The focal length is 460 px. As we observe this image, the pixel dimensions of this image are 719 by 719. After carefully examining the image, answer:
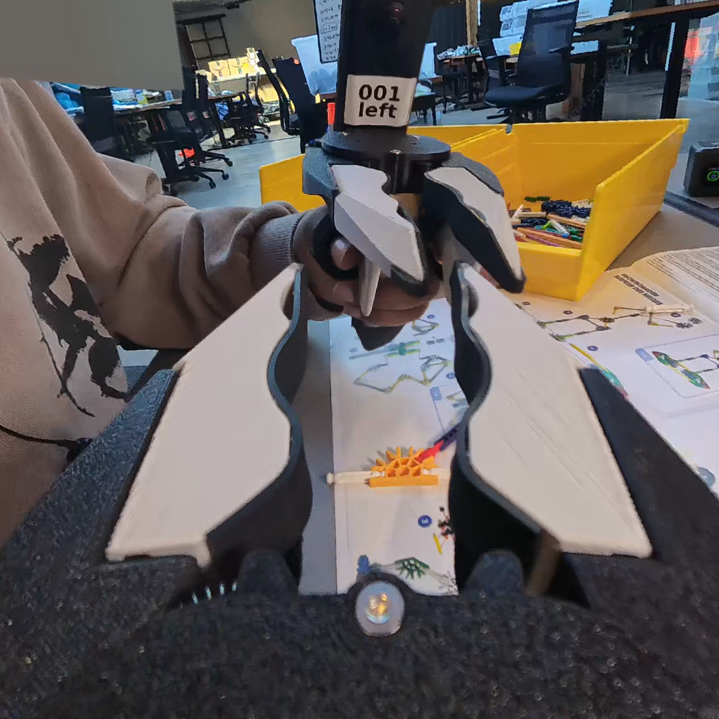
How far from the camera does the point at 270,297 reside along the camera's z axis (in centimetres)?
11.5

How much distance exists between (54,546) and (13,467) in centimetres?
20.5

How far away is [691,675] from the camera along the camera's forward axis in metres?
0.052

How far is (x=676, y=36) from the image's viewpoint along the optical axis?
2.502 metres

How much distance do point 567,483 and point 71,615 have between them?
6.8 centimetres

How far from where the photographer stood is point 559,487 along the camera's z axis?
0.070 meters

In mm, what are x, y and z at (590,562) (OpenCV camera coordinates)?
(31, 26, 62)

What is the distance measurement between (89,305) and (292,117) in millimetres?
3945

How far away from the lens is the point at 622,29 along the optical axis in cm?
263.5

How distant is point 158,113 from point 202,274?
487.3 cm

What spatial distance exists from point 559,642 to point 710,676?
1.7 centimetres

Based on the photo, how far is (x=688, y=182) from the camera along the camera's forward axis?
0.537 m

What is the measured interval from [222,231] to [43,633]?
33.3 centimetres

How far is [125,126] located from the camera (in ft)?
14.247

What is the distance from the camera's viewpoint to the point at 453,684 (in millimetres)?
49

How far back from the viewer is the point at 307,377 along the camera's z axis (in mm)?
357

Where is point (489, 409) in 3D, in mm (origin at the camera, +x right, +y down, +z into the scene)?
(24, 8, 83)

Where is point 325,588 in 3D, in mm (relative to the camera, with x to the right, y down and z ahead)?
(-14, 100, 219)
